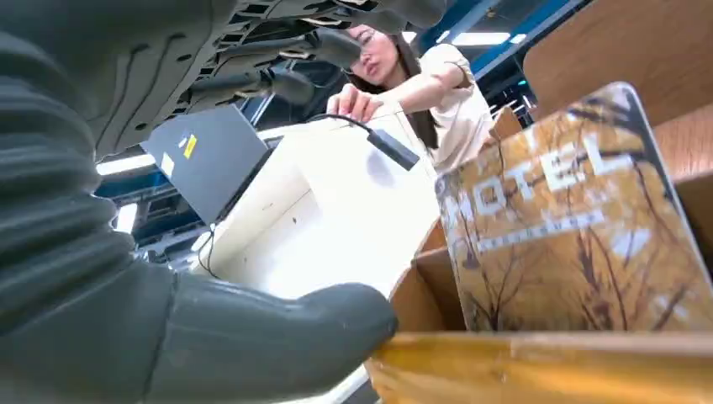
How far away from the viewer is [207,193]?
2.110 ft

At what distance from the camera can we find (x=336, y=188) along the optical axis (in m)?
0.423

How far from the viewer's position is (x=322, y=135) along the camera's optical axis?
0.434 m

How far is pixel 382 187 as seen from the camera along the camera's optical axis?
0.461 metres

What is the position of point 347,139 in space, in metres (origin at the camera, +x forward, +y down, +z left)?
(0.452, -0.086, 0.022)

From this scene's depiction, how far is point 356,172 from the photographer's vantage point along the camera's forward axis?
17.47 inches

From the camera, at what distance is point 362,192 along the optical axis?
441 millimetres

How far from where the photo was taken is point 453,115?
0.825 meters

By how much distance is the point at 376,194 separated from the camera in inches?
17.82

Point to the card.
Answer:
(572,228)
